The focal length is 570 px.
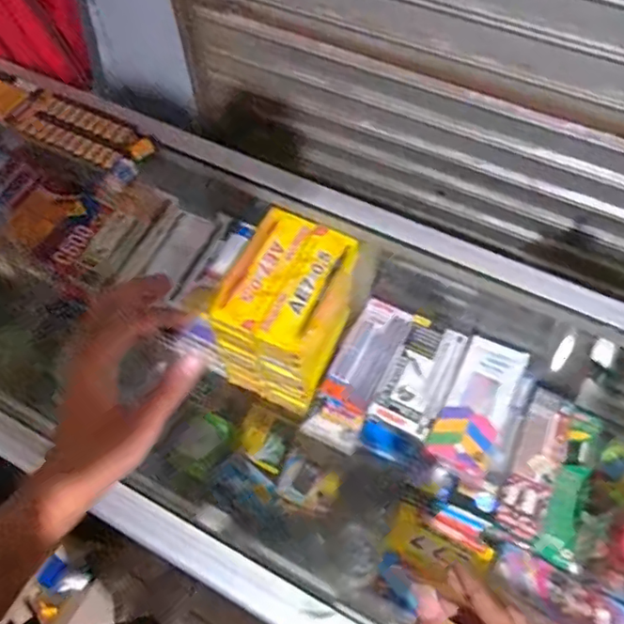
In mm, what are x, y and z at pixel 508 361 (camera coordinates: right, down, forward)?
(224, 56, 661)

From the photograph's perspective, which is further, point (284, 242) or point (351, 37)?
point (351, 37)

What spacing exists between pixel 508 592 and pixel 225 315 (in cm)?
41.4

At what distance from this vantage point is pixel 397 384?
2.165 feet

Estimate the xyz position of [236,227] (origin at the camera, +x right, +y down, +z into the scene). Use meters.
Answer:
(-0.097, -0.107, 0.717)

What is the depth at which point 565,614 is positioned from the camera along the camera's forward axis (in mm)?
591

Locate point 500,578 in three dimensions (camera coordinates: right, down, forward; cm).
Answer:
(19.8, 28.1, 61.3)

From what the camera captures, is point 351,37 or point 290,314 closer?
point 290,314

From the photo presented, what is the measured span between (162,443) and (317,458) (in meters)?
0.240

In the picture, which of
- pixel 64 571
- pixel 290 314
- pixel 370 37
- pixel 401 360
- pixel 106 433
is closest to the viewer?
pixel 106 433

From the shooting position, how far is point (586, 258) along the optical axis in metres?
0.976

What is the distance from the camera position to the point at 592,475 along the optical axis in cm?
65.9

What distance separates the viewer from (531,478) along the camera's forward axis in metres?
0.648

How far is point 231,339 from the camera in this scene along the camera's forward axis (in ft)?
2.029

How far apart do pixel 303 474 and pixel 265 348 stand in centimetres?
31.3

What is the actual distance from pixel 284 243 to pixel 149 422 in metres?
0.307

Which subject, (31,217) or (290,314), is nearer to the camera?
(290,314)

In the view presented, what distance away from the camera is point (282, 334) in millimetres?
585

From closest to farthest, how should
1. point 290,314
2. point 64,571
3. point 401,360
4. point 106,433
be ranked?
point 106,433 < point 290,314 < point 401,360 < point 64,571

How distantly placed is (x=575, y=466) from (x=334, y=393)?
11.39 inches

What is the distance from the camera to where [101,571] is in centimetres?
122.5

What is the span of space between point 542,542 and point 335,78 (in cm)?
73.4

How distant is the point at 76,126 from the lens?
1.992 ft
